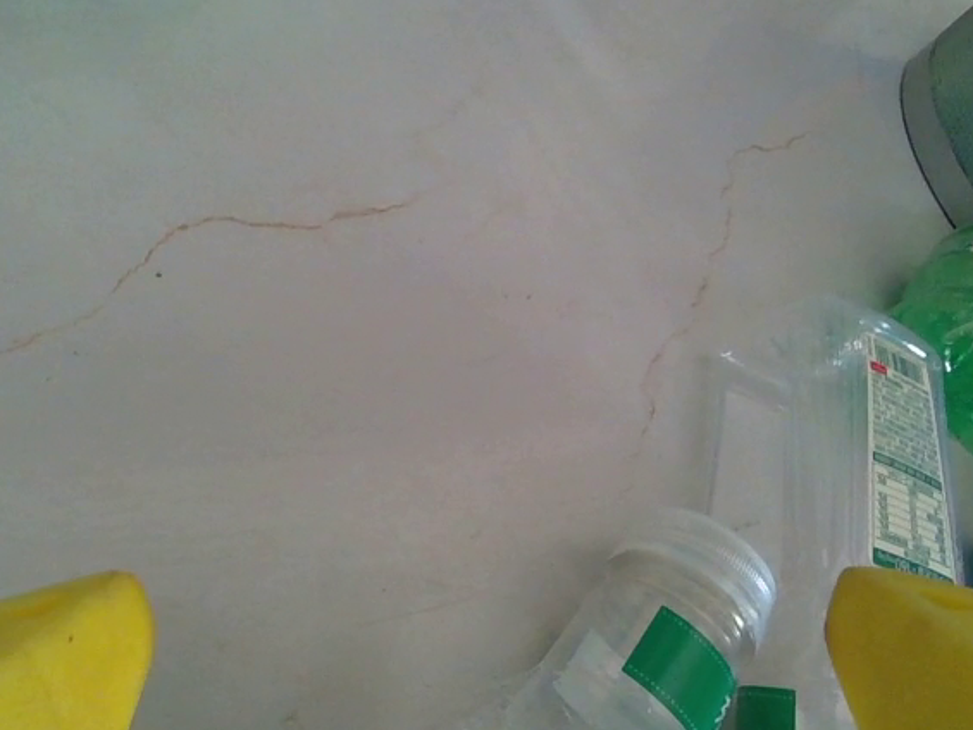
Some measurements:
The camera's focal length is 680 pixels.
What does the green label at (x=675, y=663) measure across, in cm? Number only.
2.4
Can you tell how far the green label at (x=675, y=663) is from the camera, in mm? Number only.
144
